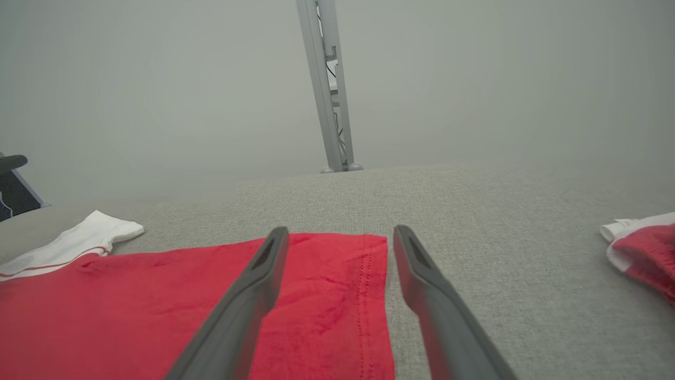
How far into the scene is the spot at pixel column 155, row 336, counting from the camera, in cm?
17.2
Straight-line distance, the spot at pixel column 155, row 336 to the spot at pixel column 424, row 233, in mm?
217
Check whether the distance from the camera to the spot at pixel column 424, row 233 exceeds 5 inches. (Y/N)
Y
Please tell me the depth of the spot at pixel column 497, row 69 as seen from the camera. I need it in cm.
53.5
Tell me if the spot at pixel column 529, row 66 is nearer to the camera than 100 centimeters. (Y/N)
Y
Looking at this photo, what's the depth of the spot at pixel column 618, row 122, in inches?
21.8
